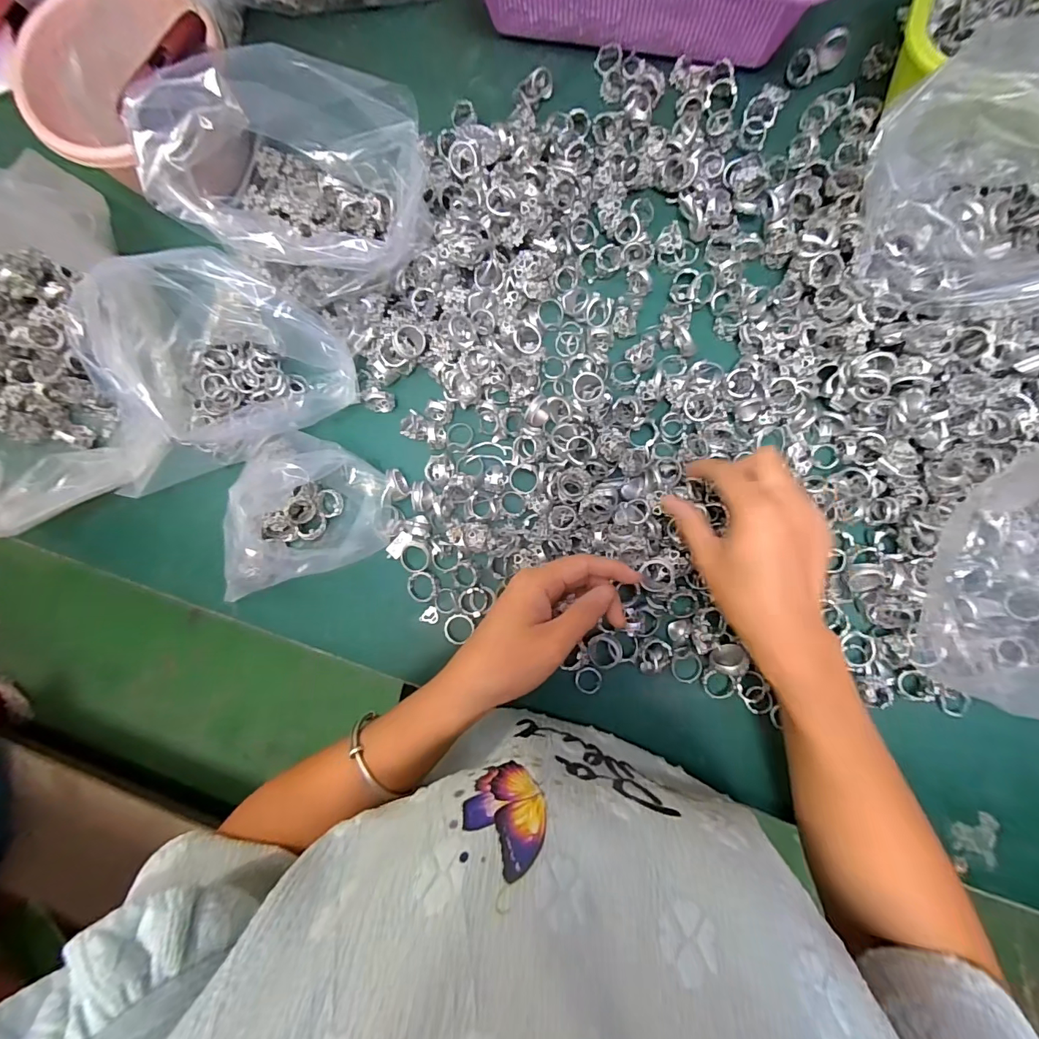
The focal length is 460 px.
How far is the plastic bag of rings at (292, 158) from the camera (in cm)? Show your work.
Endpoints: (137, 173), (427, 173)
True size ≈ 19.4 cm
Apparent size = 427 - 137 = 290 px
Distance from the camera = focal length * true size / apparent size = 460 * 19.4 / 290 = 30.8 cm
